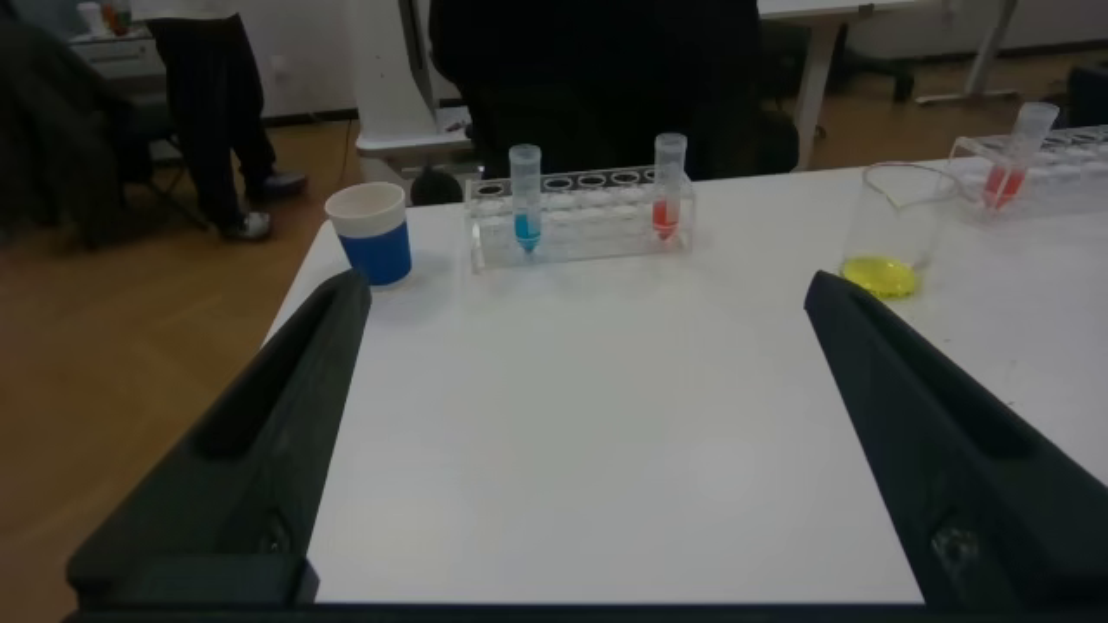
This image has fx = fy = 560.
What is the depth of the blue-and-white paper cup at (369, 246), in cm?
57.6
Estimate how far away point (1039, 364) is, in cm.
44.5
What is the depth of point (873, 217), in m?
0.487
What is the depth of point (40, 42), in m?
1.988
